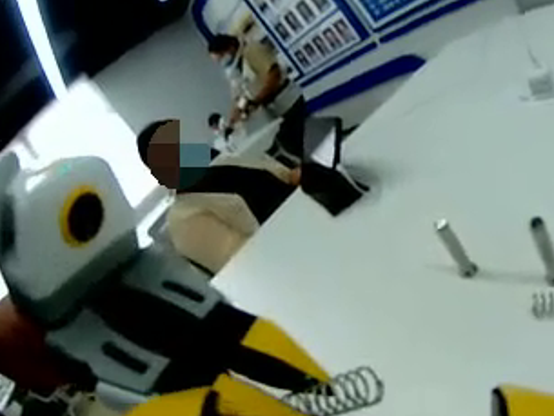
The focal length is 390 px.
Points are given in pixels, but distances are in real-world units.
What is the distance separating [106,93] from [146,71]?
0.555 m

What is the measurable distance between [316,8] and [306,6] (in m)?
0.127

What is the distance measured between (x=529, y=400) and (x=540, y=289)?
0.613 feet

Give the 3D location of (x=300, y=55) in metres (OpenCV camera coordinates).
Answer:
(0.184, -1.480, 3.509)

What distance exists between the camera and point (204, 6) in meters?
4.066

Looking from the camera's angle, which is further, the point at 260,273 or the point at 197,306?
the point at 260,273

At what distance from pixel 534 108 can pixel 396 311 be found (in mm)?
334

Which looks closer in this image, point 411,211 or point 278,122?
point 411,211

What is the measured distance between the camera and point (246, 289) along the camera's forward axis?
0.597m

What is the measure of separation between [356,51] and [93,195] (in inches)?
123.99

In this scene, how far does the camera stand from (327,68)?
336.1 cm

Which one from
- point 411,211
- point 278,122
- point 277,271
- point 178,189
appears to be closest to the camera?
point 411,211

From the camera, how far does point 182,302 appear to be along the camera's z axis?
181 mm

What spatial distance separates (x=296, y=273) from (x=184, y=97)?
4343 mm

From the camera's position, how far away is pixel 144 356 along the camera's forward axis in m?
0.151

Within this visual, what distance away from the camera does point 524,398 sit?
3.09 inches

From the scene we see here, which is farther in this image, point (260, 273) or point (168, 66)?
point (168, 66)

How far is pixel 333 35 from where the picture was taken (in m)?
2.988

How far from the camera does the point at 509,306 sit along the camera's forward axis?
23.2 centimetres

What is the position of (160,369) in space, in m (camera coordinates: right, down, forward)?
(-0.051, 0.066, 0.146)

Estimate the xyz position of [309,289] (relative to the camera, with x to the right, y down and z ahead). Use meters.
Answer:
(0.038, 0.100, 0.459)

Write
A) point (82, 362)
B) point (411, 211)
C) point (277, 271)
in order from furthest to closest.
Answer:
1. point (277, 271)
2. point (411, 211)
3. point (82, 362)

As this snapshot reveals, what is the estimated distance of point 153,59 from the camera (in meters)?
4.310
